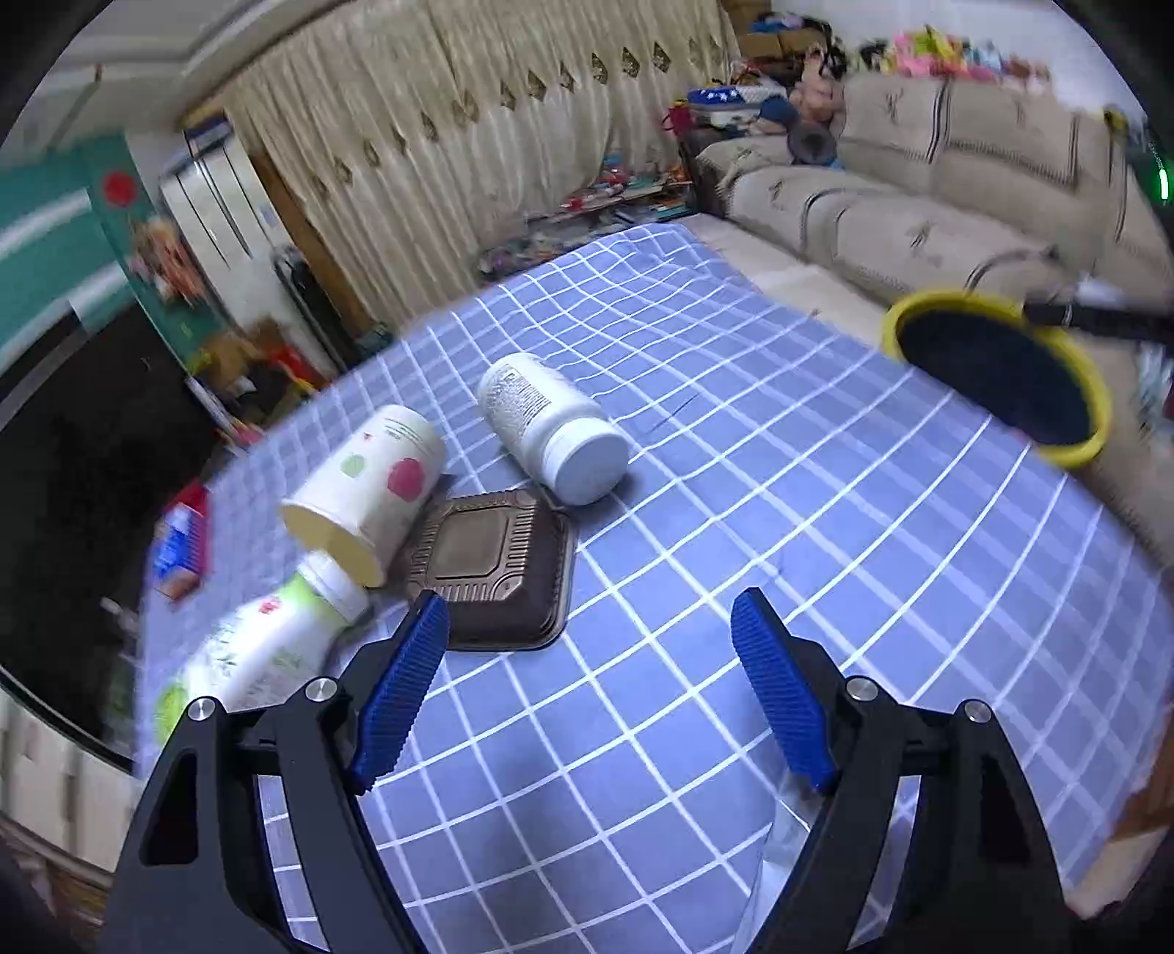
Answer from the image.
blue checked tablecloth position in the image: (734, 456)
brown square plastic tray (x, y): (500, 573)
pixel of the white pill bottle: (551, 430)
